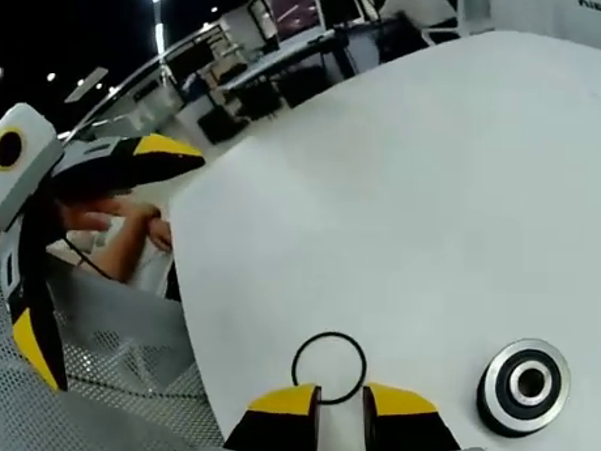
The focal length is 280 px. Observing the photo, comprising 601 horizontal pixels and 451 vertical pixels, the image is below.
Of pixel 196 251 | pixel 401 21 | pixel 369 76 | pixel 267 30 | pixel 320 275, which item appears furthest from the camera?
pixel 267 30

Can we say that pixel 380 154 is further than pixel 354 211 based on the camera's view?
Yes

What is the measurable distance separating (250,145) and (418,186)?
1.051 feet

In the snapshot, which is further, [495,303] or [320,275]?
[320,275]

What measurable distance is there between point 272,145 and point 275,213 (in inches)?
6.97

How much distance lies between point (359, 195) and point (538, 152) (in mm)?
174

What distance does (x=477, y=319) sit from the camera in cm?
11.6

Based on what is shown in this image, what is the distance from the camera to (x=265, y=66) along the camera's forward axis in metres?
0.515

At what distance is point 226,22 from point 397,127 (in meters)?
5.041

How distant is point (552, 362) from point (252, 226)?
255 mm

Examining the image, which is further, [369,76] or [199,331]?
[369,76]

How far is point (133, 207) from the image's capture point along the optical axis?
0.703 metres

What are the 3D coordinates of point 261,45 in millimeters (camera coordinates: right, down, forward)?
(-794, -3179, 4121)

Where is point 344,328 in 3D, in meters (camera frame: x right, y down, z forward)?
(0.024, 0.060, 0.151)

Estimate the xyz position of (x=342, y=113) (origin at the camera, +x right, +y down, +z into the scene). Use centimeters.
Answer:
(5.9, -16.9, 38.8)

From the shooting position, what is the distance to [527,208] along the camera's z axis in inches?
5.69

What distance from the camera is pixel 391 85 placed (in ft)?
1.350

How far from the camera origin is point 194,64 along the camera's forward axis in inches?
107.35

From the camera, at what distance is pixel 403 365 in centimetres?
12.0

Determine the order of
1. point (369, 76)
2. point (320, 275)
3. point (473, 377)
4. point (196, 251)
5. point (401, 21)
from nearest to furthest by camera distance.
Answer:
1. point (473, 377)
2. point (320, 275)
3. point (196, 251)
4. point (369, 76)
5. point (401, 21)

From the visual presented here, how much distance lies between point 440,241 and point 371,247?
48 millimetres

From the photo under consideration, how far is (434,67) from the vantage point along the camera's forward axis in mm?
422

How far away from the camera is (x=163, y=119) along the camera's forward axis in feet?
13.972
